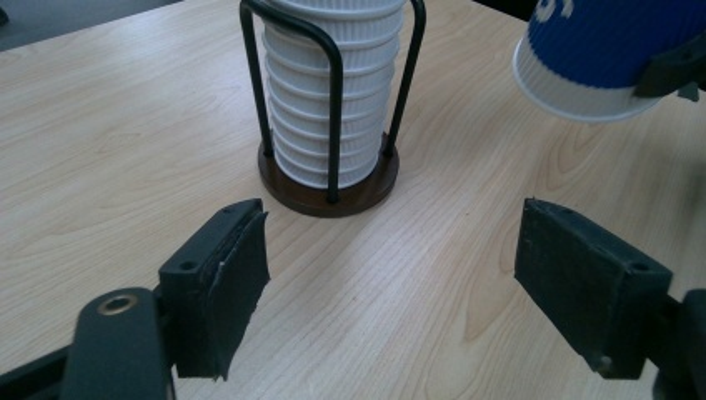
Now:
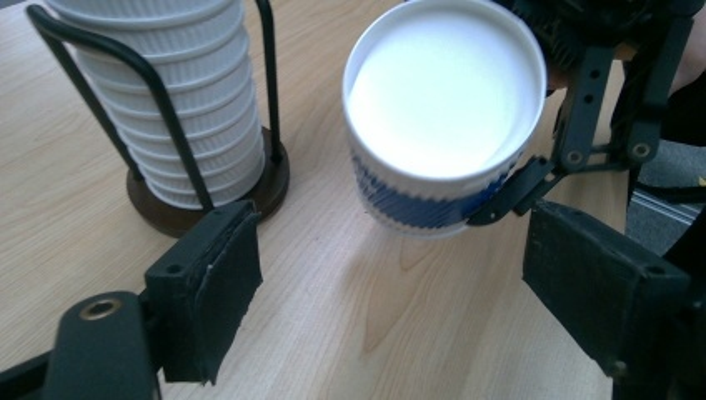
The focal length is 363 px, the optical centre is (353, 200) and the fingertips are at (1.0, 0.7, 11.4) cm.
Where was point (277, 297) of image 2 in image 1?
[377, 284]
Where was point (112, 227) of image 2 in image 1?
[243, 193]
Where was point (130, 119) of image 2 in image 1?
[292, 96]
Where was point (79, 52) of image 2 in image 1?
[267, 31]
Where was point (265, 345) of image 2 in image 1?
[365, 327]
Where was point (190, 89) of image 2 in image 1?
[353, 75]
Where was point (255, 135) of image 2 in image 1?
[380, 129]
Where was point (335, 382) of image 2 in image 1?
[437, 363]
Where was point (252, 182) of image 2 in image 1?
[367, 171]
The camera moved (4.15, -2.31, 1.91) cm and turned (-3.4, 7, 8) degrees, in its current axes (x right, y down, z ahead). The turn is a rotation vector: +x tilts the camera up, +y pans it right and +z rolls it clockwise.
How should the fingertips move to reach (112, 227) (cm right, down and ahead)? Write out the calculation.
Match in image 1: (243, 193)
Lens distortion: small
Without the rotation = (243, 193) rotated by (3.4, -7, -8) degrees = (191, 190)
Shift in x = 191 − 112 = 79 px
Pixels from centre = 191 − 353 = -162 px
Depth = (focal length × move right − pixels from centre × move ahead) ÷ shift = (363 × 4.15 − (-162) × 1.91) ÷ 79 = (1506.45 − (-309.42)) ÷ 79 = 1815.87 ÷ 79 = 23.0 cm
Right of the camera ≈ -15.5 cm
Down from the camera ≈ 1.7 cm
From the fingertips = (right, down, depth) − fingertips = (-15.5, 1.7, 23.0) − (1.0, 0.7, 11.4) = (-16.5, 1.0, 11.6) cm
Between the fingers? no
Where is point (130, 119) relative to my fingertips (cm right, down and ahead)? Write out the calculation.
Match in image 1: (292, 96)
Lens distortion: small
Without the rotation = (292, 96) rotated by (3.4, -7, -8) degrees = (227, 82)
Shift in x = 227 − 130 = 97 px
Pixels from centre = 227 − 353 = -126 px
Depth = (focal length × move right − pixels from centre × move ahead) ÷ shift = (363 × 4.15 − (-126) × 1.91) ÷ 97 = (1506.45 − (-240.66)) ÷ 97 = 1747.11 ÷ 97 = 18.0 cm
Right of the camera ≈ -11.2 cm
Down from the camera ≈ -4.1 cm
From the fingertips = (right, down, depth) − fingertips = (-11.2, -4.1, 18.0) − (1.0, 0.7, 11.4) = (-12.2, -4.8, 6.6) cm
Between the fingers? no
